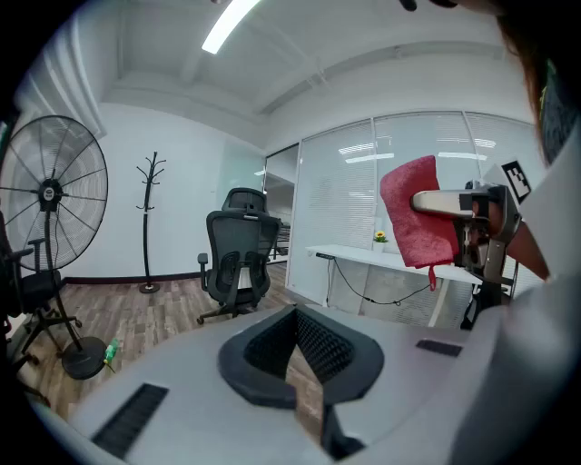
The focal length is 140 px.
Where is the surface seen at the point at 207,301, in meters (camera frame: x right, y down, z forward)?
(-0.995, 0.785, 1.365)

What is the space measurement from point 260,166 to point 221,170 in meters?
0.816

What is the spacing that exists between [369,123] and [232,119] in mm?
2347

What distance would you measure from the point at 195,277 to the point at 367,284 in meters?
2.433

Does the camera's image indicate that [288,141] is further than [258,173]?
No

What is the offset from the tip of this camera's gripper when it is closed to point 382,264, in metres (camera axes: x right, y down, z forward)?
(0.527, 0.128, 0.609)

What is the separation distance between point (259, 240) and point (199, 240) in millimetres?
1499

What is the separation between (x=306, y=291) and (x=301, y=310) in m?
1.929

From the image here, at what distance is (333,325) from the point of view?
0.071 m

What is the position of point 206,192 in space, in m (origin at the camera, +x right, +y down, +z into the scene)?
(-1.350, -0.651, 1.906)

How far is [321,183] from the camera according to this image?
1.753 metres

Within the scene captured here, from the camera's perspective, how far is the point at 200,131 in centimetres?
166.5

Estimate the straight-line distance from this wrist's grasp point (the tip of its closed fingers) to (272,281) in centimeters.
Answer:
231.9

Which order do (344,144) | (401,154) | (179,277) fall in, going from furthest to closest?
(179,277) > (344,144) > (401,154)

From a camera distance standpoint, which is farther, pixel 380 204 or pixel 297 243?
pixel 297 243

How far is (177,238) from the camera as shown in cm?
166.6

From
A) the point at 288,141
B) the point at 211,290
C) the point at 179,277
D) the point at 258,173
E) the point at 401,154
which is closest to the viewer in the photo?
the point at 211,290

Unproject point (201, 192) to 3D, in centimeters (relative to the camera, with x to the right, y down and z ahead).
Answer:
(-141.1, -63.9, 184.7)

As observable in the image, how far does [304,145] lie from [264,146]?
110.8 cm

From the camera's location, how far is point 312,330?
0.079 m

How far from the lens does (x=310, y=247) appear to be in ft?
3.725

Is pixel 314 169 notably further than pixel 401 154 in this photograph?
Yes

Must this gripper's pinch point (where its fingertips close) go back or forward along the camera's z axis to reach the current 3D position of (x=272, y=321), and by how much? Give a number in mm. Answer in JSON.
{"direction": "back", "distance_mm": 31}

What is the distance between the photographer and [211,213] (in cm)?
75.9

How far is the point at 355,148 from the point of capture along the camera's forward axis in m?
1.430

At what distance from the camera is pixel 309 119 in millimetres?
1873

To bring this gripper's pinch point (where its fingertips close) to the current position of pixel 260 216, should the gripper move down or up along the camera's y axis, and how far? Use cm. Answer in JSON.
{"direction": "up", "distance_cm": 17.1}
